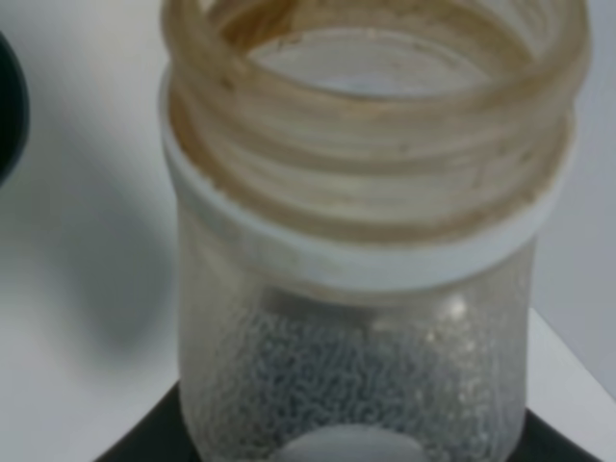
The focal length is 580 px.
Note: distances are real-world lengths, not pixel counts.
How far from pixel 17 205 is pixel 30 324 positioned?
0.043 metres

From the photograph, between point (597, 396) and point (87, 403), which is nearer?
point (87, 403)

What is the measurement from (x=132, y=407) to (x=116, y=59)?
14.3 centimetres

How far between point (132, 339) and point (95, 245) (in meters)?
0.038

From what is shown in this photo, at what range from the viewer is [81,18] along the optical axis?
0.248 metres

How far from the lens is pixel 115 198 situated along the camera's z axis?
0.762 feet

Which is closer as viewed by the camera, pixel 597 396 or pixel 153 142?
pixel 153 142

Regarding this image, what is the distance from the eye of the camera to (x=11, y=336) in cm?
19.7

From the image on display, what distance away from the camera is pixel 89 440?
20.2cm

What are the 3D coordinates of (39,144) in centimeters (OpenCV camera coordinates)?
(-10.1, -3.2, 22.1)

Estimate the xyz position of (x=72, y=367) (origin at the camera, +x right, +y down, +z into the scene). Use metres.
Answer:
(-0.082, 0.047, 0.206)

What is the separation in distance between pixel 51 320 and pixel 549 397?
0.282m

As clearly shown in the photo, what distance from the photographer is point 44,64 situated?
23.2 cm

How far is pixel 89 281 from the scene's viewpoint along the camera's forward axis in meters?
0.217

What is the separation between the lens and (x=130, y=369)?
21.7cm

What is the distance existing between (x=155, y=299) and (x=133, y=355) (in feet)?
0.075

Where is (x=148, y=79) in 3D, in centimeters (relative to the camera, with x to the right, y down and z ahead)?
(-7.0, -6.6, 25.6)

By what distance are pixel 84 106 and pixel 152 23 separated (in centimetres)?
5.4

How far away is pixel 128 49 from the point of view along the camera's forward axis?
25.5 centimetres

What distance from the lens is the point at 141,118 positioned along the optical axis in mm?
249
